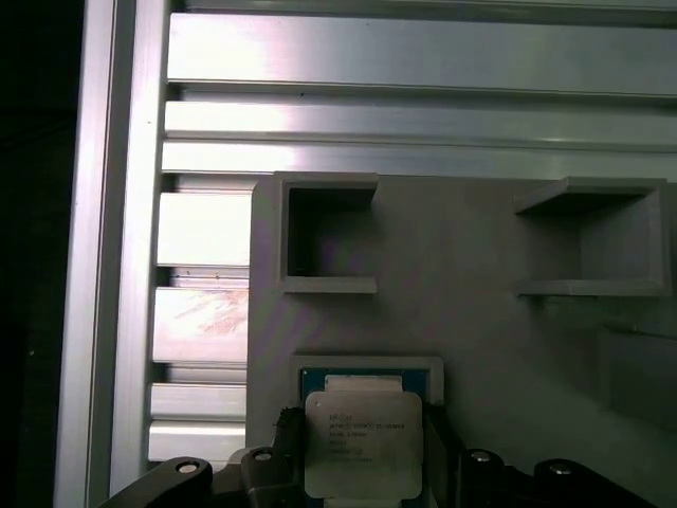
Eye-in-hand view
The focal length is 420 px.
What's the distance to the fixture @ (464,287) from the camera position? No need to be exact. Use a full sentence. The picture puts the fixture @ (464,287) at a depth of 170 millimetres.
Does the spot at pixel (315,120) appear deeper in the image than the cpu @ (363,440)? Yes
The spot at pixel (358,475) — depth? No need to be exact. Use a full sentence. The spot at pixel (358,475) is at a depth of 150 millimetres.
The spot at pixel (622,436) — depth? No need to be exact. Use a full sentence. The estimated depth of the spot at pixel (622,436) from the camera is 167 millimetres.
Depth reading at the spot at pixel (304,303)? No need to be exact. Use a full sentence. In camera coordinates, the spot at pixel (304,303) has a depth of 169 millimetres.
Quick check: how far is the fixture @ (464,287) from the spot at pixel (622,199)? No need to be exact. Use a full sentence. The actual distance between the fixture @ (464,287) and the spot at pixel (622,199) is close to 62 millimetres.
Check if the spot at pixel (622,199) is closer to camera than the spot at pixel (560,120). Yes
